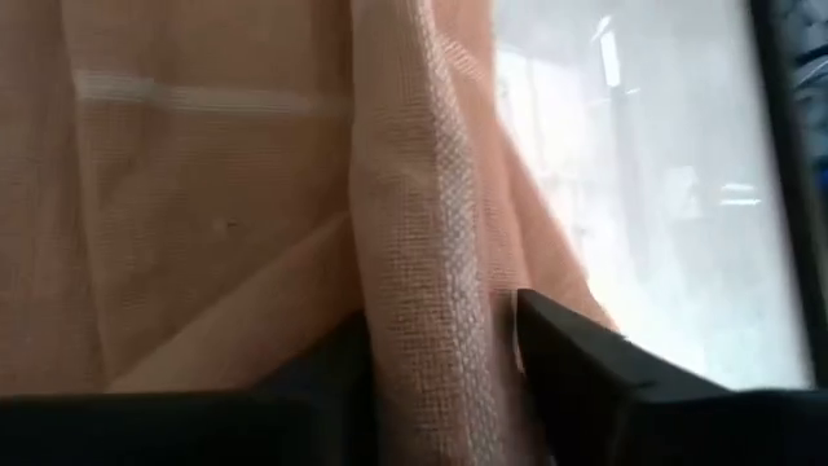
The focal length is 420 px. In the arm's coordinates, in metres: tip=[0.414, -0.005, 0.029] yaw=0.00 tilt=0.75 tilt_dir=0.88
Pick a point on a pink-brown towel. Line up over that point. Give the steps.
Pink-brown towel: pixel (440, 350)
Going straight down, the gripper lands at: (462, 307)
Error right in the picture ≈ -0.023 m
Error up in the picture ≈ -0.009 m
Picture right, in the arm's axes = (cos(yaw), sin(yaw)) = (cos(0.00), sin(0.00)) = (1.000, 0.000)
Picture up, in the arm's axes = (-sin(yaw), cos(yaw)) = (0.000, 1.000)
Move = error right · picture right + error up · picture up = -0.023 · (1.000, 0.000) + (-0.009) · (0.000, 1.000) = (-0.023, -0.009) m
Goal = tip + move = (0.414, -0.005) + (-0.023, -0.009) = (0.391, -0.014) m
Distance to move = √((-0.023)² + (-0.009)²) = 0.025 m
Lined up to begin with (within 0.02 m)? 0.025 ≥ 0.02, so no
